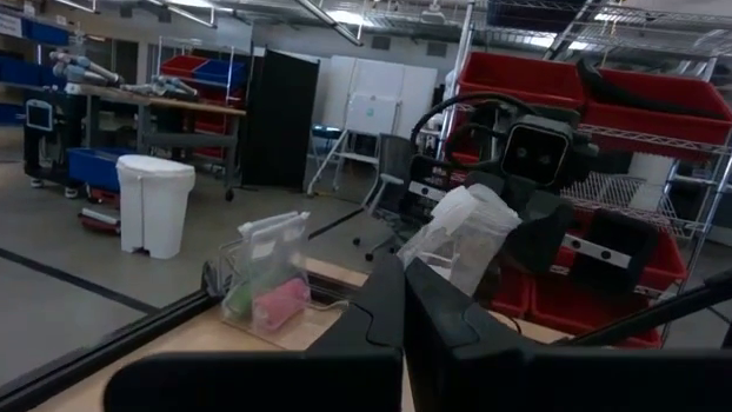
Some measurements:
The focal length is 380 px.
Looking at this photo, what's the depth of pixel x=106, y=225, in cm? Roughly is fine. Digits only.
268
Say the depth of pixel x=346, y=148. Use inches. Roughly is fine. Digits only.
203
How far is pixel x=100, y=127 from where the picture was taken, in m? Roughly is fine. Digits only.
3.35
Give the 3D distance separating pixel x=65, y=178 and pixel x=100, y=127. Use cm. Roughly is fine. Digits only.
52
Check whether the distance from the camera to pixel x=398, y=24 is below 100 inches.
No.
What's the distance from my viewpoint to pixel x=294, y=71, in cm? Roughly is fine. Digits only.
465
